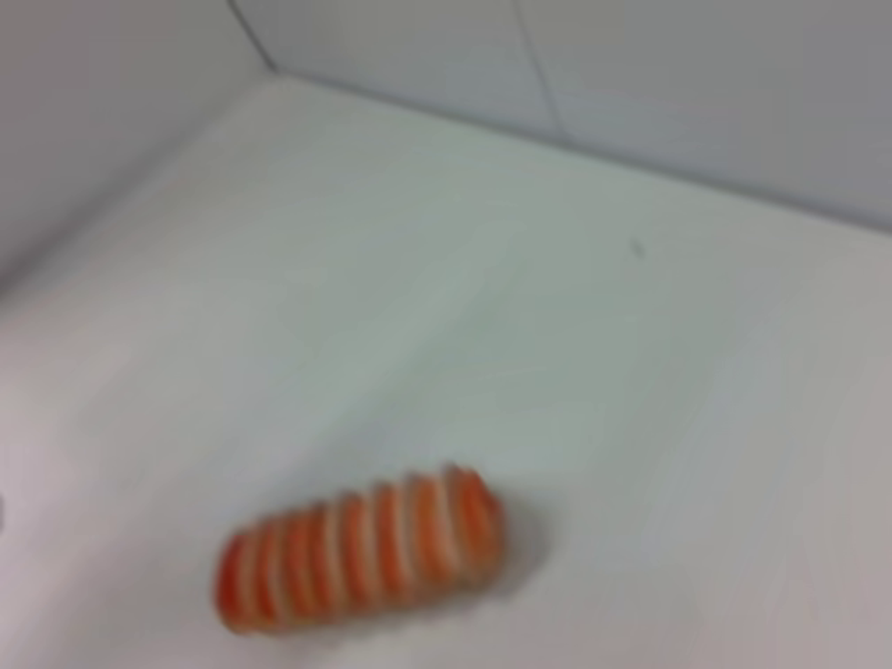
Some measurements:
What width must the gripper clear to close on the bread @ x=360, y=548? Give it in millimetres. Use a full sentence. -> A gripper closing on the bread @ x=360, y=548 needs an opening of about 53 millimetres.
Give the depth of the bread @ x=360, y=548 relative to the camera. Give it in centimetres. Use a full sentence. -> The distance between the lens and the bread @ x=360, y=548 is 35.3 centimetres.
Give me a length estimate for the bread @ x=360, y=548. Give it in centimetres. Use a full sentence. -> From one end to the other, the bread @ x=360, y=548 is roughly 13.1 centimetres.
